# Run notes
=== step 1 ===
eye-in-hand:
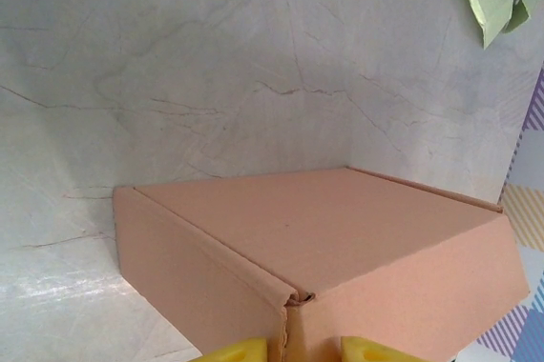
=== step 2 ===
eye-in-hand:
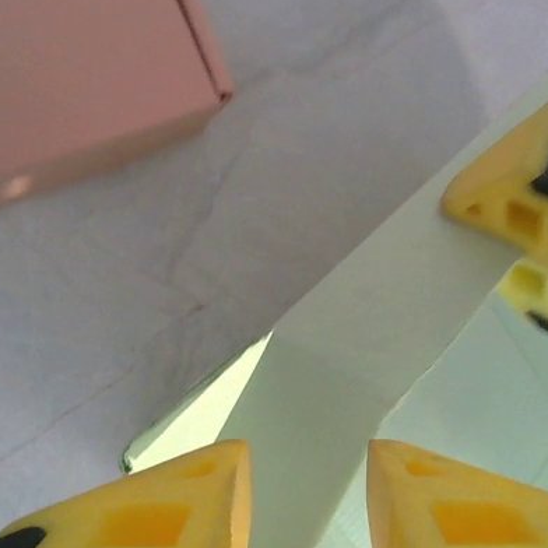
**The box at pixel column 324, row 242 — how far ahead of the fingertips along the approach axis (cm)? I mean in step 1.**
3.6

